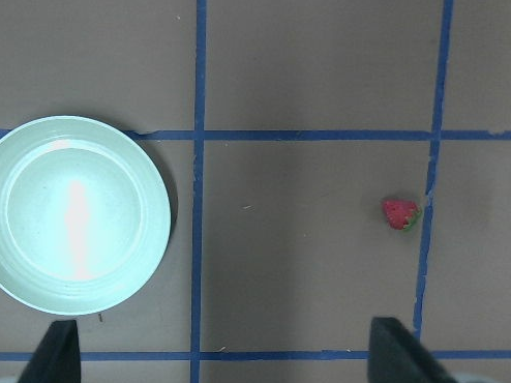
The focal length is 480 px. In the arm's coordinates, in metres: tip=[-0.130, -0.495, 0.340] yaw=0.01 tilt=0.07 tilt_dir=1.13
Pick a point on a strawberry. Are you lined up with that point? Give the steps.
Strawberry: pixel (401, 212)
Going straight down, the gripper lands at: (197, 202)
Error right in the picture ≈ 0.201 m
Error up in the picture ≈ -0.011 m
Picture right, in the arm's axes = (cos(yaw), sin(yaw)) = (cos(0.01), sin(0.01)) = (1.000, 0.010)
Picture up, in the arm's axes = (-sin(yaw), cos(yaw)) = (-0.010, 1.000)
Move = error right · picture right + error up · picture up = 0.201 · (1.000, 0.010) + (-0.011) · (-0.010, 1.000) = (0.201, -0.009) m
New position = tip + move = (-0.130, -0.495) + (0.201, -0.009) = (0.071, -0.504) m
Length of the move = √(0.201² + (-0.009)²) = 0.201 m
Lined up (within 0.02 m)? 0.201 ≥ 0.02, so no
